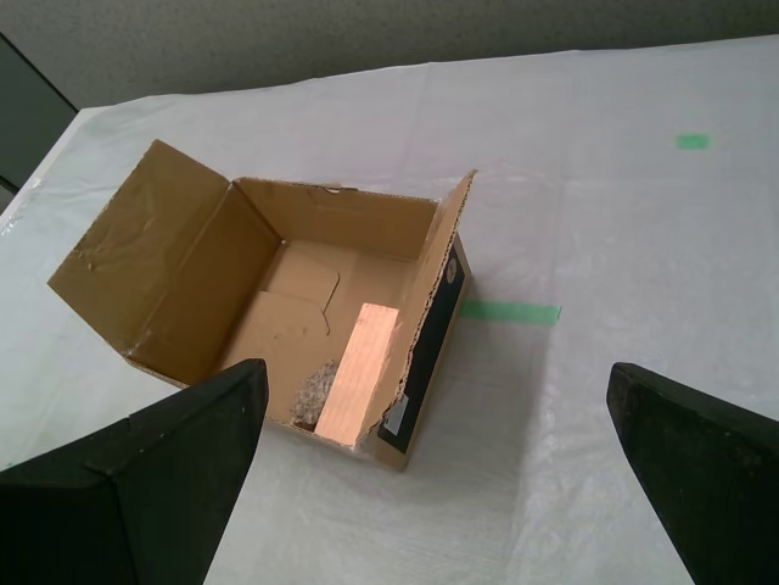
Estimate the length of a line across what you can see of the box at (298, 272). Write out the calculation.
True size ≈ 30.7 cm
Opposite edges: (106, 206), (451, 326)
Apparent size = √((451 − 106)² + (326 − 206)²) = 365 px
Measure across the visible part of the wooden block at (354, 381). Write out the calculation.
True size ≈ 11.9 cm
Opposite edges: (333, 441), (381, 306)
Apparent size = √((381 − 333)² + (441 − 306)²) = 143 px
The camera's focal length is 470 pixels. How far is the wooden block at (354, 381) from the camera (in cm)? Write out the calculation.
Distance = focal length × true size ÷ apparent size = 470 × 11.9 ÷ 143 = 39.1 cm
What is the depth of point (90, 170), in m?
0.759
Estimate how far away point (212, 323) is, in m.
0.480
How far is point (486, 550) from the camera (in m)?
0.345
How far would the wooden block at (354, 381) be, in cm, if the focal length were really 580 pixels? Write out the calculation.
Distance = focal length × true size ÷ apparent size = 580 × 11.9 ÷ 143 = 48.3 cm
